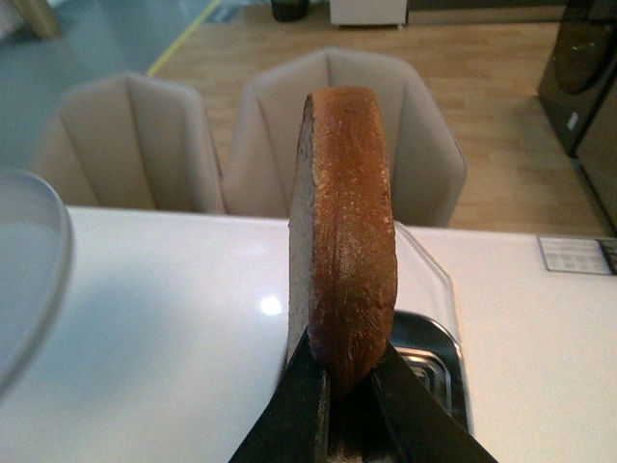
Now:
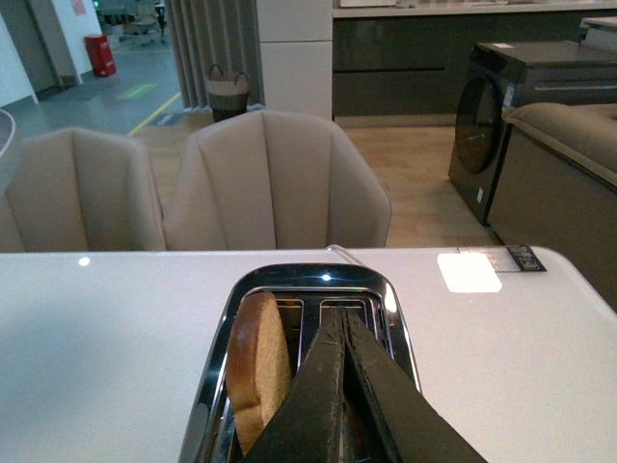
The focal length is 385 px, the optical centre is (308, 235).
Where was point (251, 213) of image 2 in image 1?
hidden
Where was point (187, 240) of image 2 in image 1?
[246, 200]
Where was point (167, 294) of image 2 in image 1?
[227, 268]
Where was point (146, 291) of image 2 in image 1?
[207, 262]
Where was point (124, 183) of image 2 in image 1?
[182, 138]
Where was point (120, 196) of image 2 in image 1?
[178, 150]
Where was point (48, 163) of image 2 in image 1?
[107, 112]
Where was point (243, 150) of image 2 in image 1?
[305, 101]
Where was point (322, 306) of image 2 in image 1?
hidden
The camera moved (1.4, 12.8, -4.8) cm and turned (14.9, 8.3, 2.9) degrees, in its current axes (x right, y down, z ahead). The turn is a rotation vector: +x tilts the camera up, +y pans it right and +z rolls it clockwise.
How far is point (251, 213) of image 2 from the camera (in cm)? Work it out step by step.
Match in image 1: hidden, so can't triangulate
Depth by eye ≈ 88.6 cm
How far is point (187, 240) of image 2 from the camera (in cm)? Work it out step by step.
Match in image 1: (246, 200)
Lens distortion: small
With the camera's turn undone = (246, 200) rotated by (-14.9, -8.3, -2.9) degrees = (186, 306)
Disparity in y = 306 − 240 = 66 px
Pixels from centre = 306 − 235 = 71 px
Depth = (focal length × move down − pixels from centre × move ahead) ÷ disparity = (385 × 12.8 − 71 × (-4.8)) ÷ 66 = (4928 − (-340.8)) ÷ 66 = 5268.8 ÷ 66 = 79.8 cm
